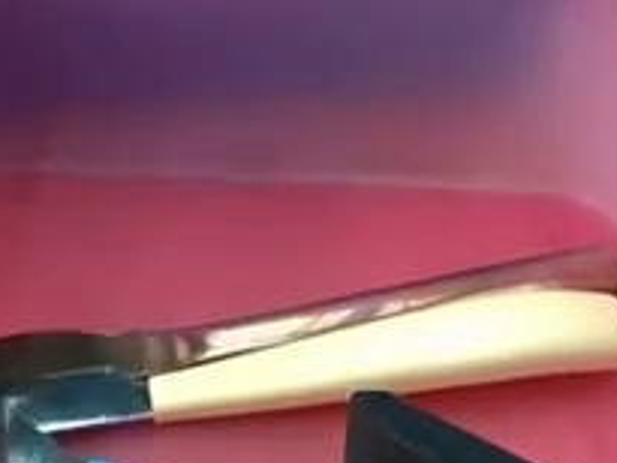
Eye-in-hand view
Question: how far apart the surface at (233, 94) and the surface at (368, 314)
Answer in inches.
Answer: 2.9 in

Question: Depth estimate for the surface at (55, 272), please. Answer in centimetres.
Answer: 25.2 cm

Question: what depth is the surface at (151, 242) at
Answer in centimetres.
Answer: 26.2 cm

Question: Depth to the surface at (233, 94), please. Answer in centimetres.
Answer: 27.2 cm

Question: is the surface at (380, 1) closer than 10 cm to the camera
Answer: no

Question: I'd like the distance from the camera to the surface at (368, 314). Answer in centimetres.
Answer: 24.0 cm

